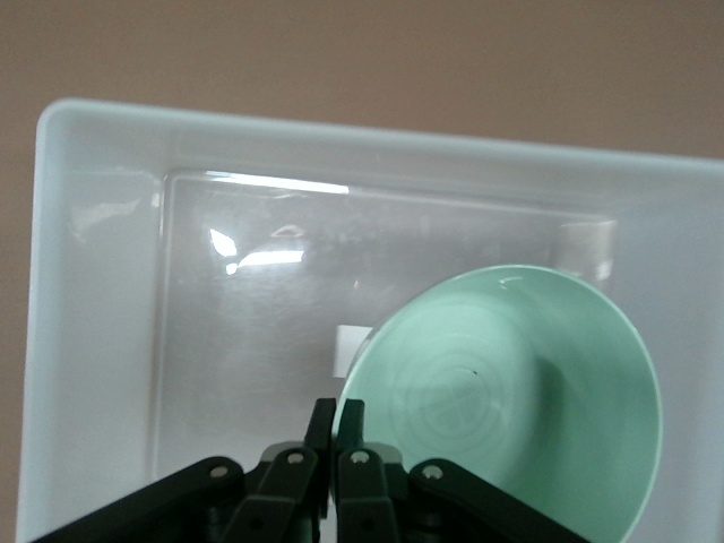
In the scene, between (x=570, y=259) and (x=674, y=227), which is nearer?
(x=674, y=227)

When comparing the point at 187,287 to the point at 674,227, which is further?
the point at 187,287

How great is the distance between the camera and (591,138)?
0.290m

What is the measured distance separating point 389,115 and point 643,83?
6.70 inches

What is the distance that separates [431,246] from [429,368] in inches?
4.79

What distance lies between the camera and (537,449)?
0.186 metres

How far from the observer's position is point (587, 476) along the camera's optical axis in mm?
165

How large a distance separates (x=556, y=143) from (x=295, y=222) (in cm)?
18.1

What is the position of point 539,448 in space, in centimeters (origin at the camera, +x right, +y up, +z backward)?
(7.4, -7.4, -18.6)

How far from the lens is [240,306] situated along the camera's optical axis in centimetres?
29.2

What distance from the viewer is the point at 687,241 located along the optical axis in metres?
0.241

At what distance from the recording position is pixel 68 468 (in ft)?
0.723

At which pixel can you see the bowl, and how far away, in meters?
(520, 395), 0.189 meters

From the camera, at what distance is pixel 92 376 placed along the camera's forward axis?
233 millimetres

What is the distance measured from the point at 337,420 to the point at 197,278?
18.6 centimetres

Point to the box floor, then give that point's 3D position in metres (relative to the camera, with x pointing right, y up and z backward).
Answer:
(249, 339), at (-0.078, -0.043, -0.293)

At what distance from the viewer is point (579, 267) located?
0.294 m

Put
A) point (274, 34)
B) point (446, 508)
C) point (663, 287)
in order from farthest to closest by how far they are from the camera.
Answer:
1. point (274, 34)
2. point (663, 287)
3. point (446, 508)

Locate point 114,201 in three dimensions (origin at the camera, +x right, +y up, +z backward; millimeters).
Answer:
(-137, 41, -237)
